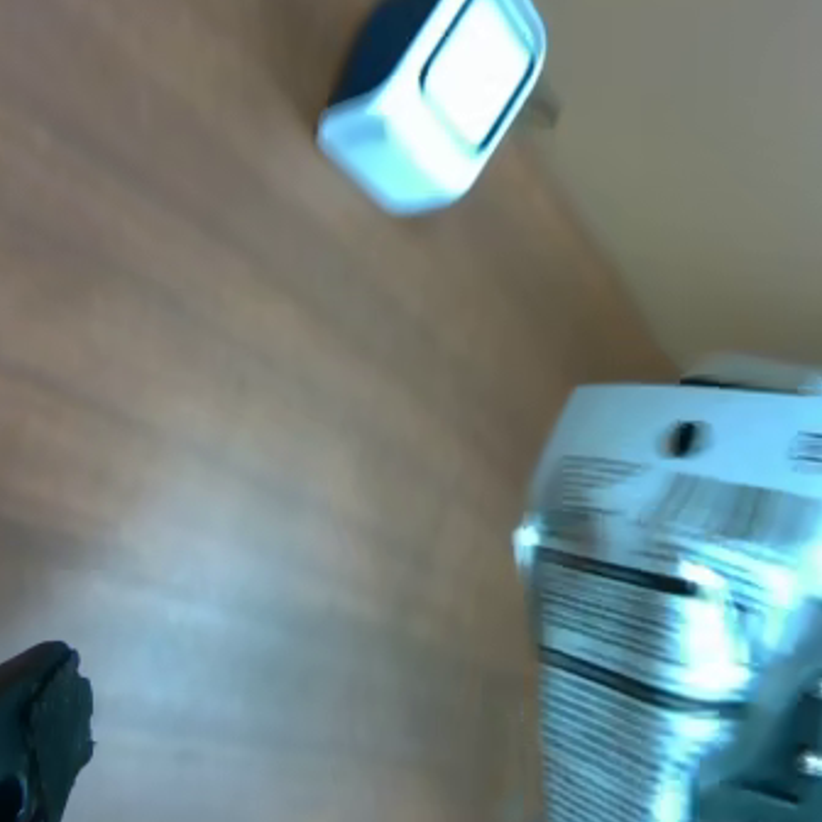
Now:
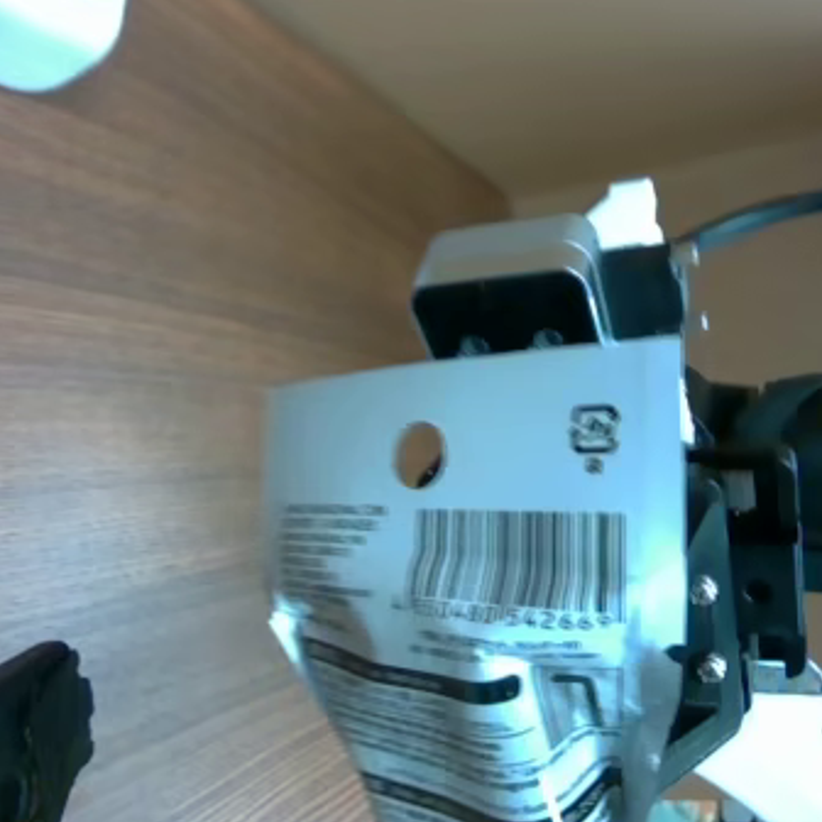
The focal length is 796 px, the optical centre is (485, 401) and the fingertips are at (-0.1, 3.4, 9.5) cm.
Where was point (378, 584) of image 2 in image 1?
[626, 508]
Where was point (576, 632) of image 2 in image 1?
[761, 564]
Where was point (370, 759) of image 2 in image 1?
[553, 645]
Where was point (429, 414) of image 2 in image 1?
[701, 417]
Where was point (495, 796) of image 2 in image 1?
[653, 666]
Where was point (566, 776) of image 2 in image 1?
[701, 679]
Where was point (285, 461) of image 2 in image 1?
[573, 428]
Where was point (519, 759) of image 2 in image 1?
[684, 643]
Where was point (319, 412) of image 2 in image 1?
[611, 403]
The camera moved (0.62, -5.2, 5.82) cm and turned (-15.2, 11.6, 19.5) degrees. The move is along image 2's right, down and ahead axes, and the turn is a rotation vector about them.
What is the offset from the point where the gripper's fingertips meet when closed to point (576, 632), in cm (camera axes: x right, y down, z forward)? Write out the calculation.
In image 1: (761, 564)
Lens distortion: small
Without the rotation = (761, 564) rotated by (15.2, -11.6, -19.5) degrees = (592, 282)
Parallax in y = 282 - 632 = -350 px
Pixels from centre = 282 - 401 = -119 px
Depth = (focal length · move down - pixels from centre · move ahead) / parallax = (796 · (-5.2) - (-119) · 5.82) / (-350) = (-4139.2 - (-692.58)) / (-350) = -3446.62 / (-350) = 9.8 cm
Right of the camera = (x - centre x) · depth / focal length = (576 - 485) · 9.8 / 796 = 1.1 cm
Down from the camera = (y - centre y) · depth / focal length = (632 - 401) · 9.8 / 796 = 2.8 cm
From the fingertips = (right, down, depth) - fingertips = (1.1, 2.8, 9.8) - (-0.1, 3.4, 9.5) = (1.2, -0.6, 0.3) cm
Would the fingertips close on that exact spot? maybe
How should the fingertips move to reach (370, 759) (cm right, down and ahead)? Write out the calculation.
In image 1: (553, 645)
Lens distortion: small
Without the rotation = (553, 645) rotated by (15.2, -11.6, -19.5) degrees = (433, 421)
Parallax in y = 421 - 759 = -338 px
Pixels from centre = 421 - 401 = 20 px
Depth = (focal length · move down - pixels from centre · move ahead) / parallax = (796 · (-5.2) - 20 · 5.82) / (-338) = (-4139.2 - 116.4) / (-338) = -4255.6 / (-338) = 12.6 cm
Right of the camera = (x - centre x) · depth / focal length = (370 - 485) · 12.6 / 796 = -1.8 cm
Down from the camera = (y - centre y) · depth / focal length = (759 - 401) · 12.6 / 796 = 5.7 cm
From the fingertips = (right, down, depth) - fingertips = (-1.8, 5.7, 12.6) - (-0.1, 3.4, 9.5) = (-1.7, 2.3, 3.1) cm
Would the fingertips close on that exact spot? no
